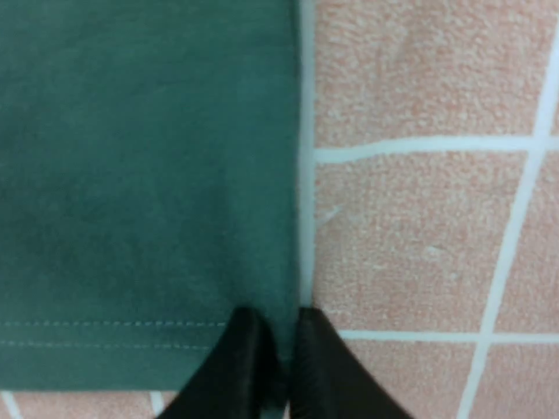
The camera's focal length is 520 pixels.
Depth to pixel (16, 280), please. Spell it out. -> eleven centimetres
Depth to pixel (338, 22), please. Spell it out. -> eight centimetres
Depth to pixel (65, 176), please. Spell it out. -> ten centimetres
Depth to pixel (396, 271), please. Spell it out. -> eleven centimetres
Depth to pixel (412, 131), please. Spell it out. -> nine centimetres
